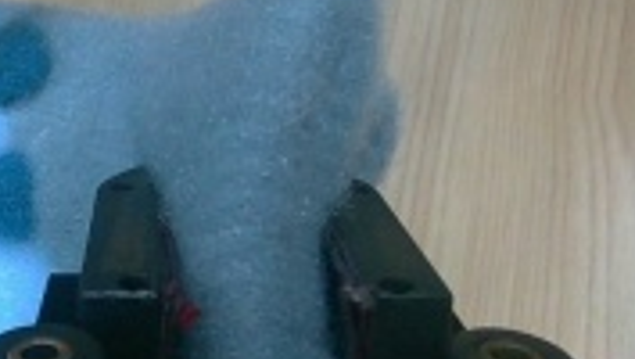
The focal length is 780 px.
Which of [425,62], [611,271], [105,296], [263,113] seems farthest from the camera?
[425,62]

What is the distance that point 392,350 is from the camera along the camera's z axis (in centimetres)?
7.5

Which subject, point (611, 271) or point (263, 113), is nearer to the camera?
point (263, 113)

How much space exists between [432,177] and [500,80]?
0.036m

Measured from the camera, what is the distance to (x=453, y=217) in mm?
236

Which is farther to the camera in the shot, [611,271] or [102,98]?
[611,271]

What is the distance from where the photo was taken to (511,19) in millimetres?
255

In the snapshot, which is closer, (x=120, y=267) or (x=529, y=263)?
(x=120, y=267)

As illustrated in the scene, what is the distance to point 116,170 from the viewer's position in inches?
3.74

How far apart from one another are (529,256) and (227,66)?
15.5cm

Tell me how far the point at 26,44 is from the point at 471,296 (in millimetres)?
158

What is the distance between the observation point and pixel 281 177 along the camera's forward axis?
86mm

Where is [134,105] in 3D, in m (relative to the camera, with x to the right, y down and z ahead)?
(-0.023, -0.009, 0.097)

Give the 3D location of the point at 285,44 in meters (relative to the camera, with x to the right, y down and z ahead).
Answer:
(-0.004, -0.015, 0.089)

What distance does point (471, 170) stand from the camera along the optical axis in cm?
24.0

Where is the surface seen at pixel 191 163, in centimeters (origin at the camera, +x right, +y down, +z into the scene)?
(-1.5, -0.2, 9.0)

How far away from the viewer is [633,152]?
0.232 m

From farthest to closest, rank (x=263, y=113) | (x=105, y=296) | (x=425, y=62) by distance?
(x=425, y=62) > (x=263, y=113) > (x=105, y=296)

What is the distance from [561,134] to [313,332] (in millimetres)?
173

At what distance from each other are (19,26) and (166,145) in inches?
1.08

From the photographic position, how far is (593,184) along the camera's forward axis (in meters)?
0.231

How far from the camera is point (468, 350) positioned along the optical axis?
0.244 ft
